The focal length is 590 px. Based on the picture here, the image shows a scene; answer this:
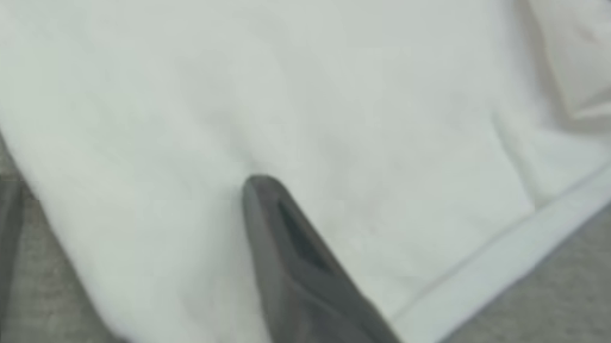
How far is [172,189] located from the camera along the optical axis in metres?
0.10

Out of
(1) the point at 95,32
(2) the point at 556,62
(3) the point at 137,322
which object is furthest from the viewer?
(2) the point at 556,62

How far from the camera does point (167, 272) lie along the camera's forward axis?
0.09 meters

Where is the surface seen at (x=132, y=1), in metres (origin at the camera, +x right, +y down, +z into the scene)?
(-0.034, -0.035, 0.115)

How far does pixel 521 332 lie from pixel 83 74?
0.294 ft

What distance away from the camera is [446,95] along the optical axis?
12.7 centimetres

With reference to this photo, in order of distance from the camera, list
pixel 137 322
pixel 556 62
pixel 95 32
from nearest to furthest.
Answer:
pixel 137 322, pixel 95 32, pixel 556 62

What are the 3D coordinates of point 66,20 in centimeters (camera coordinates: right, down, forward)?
(-4.6, -3.0, 10.8)

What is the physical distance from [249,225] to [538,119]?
65 mm

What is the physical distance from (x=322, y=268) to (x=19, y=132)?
56 mm

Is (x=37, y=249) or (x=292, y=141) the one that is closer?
(x=37, y=249)

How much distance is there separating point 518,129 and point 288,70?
0.05 metres

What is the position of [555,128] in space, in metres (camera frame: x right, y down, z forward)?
(0.047, -0.009, 0.129)

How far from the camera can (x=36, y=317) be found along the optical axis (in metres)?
0.09

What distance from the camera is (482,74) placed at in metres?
0.13

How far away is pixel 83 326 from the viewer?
87mm

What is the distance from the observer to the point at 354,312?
8.0 cm

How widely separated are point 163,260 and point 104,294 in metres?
0.01

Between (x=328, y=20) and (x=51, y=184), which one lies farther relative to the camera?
(x=328, y=20)

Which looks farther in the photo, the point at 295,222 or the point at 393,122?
the point at 393,122

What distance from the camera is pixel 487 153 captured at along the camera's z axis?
12.3 cm

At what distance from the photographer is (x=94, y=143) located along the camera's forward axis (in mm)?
101

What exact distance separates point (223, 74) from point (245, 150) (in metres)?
0.02
